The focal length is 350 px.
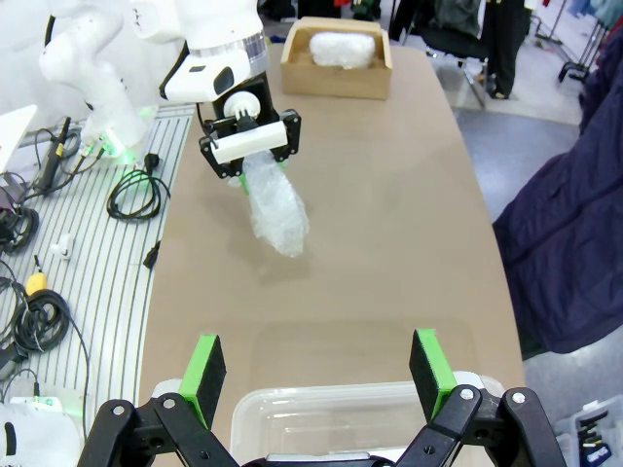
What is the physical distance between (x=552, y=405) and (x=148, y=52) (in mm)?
2733

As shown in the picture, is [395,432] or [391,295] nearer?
[395,432]

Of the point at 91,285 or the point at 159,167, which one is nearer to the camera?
the point at 91,285

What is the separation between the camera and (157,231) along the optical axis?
0.758 m

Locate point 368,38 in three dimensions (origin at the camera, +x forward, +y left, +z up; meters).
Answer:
(0.768, -0.139, 0.498)

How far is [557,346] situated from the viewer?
564mm

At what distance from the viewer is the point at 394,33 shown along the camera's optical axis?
220.9cm

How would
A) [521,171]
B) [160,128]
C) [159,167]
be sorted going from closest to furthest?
[159,167], [160,128], [521,171]

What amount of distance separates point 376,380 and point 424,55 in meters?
0.863

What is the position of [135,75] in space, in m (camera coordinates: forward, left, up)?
(1.762, 1.040, 0.978)

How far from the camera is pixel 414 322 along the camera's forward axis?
517 mm

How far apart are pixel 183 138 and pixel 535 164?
2.053 meters

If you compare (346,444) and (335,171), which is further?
(335,171)

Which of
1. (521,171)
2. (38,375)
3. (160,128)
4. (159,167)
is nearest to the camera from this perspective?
(38,375)

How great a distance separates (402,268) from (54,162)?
95.6 cm

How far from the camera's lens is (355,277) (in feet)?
1.822

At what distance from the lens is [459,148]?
2.280 feet

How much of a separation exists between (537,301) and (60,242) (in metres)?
1.044

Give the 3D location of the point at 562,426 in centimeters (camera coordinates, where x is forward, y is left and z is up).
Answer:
(111.9, -109.3, -81.1)

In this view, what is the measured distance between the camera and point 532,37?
9.500 feet

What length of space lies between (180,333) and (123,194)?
48.5 cm

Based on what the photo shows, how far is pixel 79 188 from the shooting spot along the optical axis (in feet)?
2.719

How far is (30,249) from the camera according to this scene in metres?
0.736
